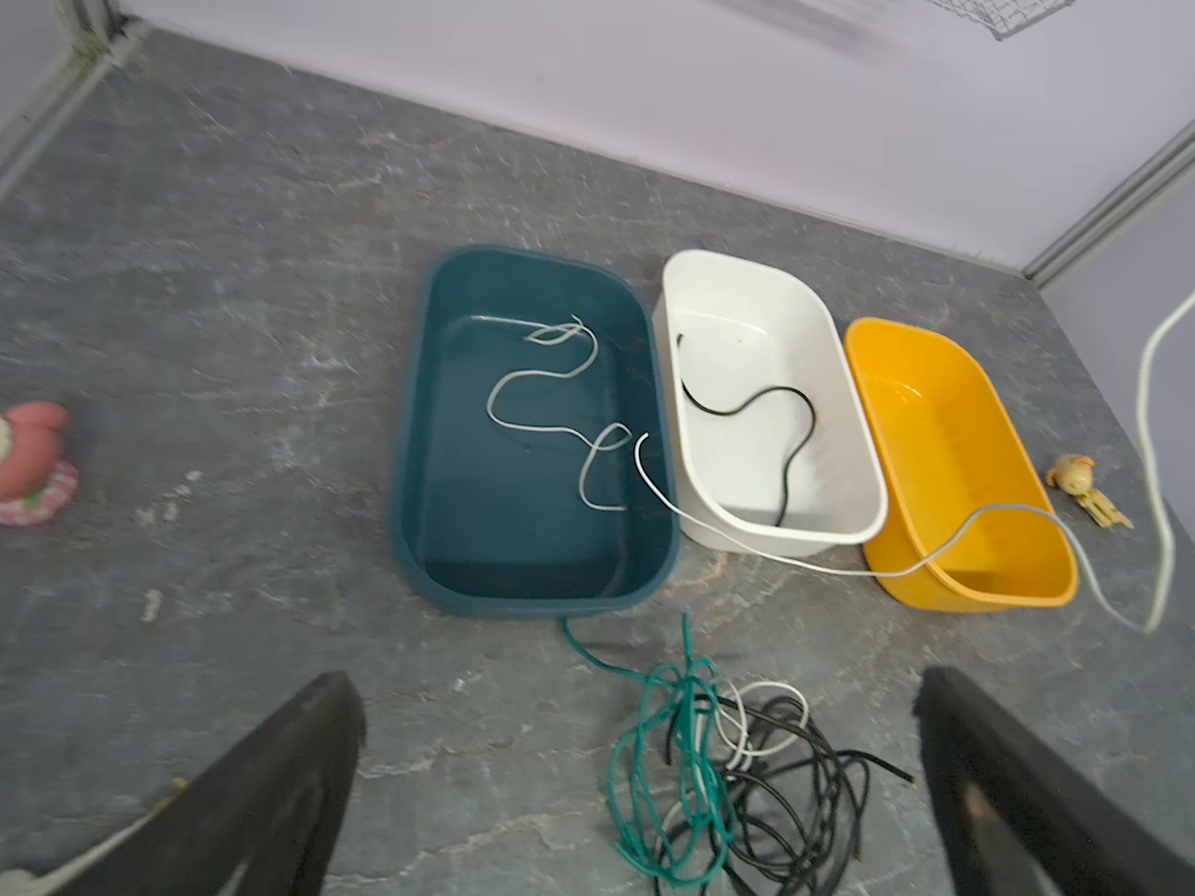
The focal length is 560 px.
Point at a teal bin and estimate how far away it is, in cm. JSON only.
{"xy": [507, 550], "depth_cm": 36.2}
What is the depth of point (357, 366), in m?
0.399
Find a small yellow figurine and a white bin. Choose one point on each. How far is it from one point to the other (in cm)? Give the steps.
Small yellow figurine: at (1069, 473), depth ≈ 57.0 cm
White bin: at (752, 320), depth ≈ 54.7 cm
Offset in the image plane ≈ 35.5 cm
Depth offset = 57.0 - 54.7 = 2.3 cm
Distance = √(offset in the image plane² + depth offset²) = √(35.5² + 2.3²) = 35.6 cm
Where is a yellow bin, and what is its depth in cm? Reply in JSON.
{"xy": [958, 466], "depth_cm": 54.4}
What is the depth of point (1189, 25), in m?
0.619
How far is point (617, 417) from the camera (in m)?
0.442
